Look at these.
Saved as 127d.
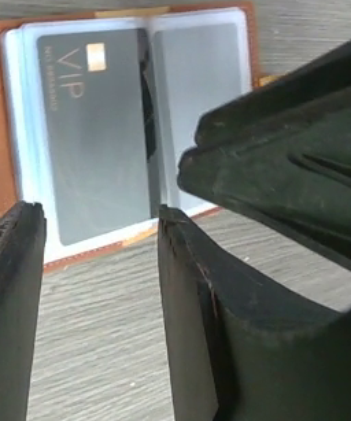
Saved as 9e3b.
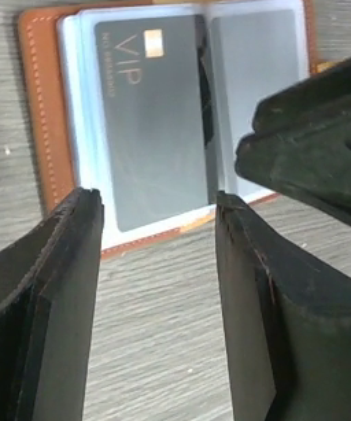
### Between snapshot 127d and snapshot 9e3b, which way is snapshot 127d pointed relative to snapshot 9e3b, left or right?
right

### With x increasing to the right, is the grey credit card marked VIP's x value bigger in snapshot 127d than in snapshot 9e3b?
no

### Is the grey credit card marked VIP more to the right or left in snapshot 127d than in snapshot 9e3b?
left

